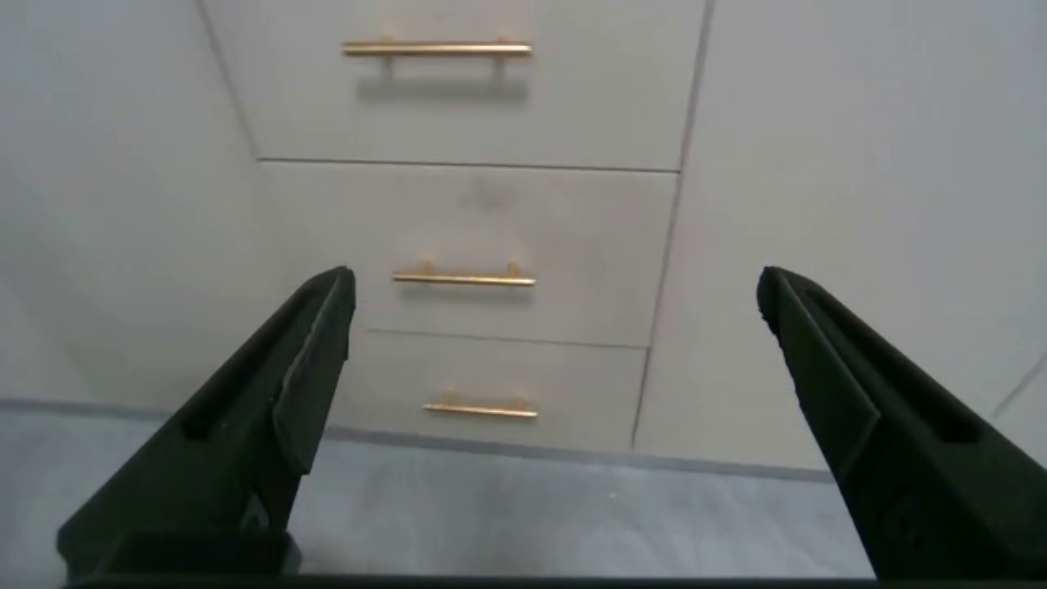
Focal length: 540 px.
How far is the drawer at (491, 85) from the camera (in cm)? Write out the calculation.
True size: about 39.8 cm
Edges: (233, 85), (691, 85)
Size in pixels = 691 - 233 = 458 px
Depth = focal length * true size / size in pixels = 540 * 39.8 / 458 = 46.9 cm
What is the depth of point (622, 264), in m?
0.562
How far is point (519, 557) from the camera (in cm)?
69.7
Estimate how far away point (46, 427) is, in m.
0.880
